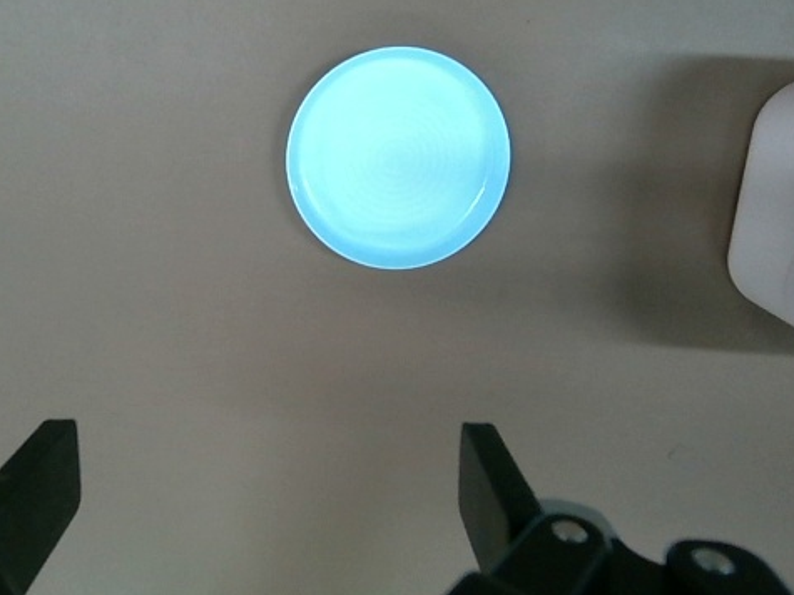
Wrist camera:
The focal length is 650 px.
For the jaws to point directly at the light blue plate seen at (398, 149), the camera frame direction is up.
Along the gripper's pointing direction, the light blue plate lies ahead of the fingertips by 0.396 m.
Relative to my fingers, the light blue plate is on my right.
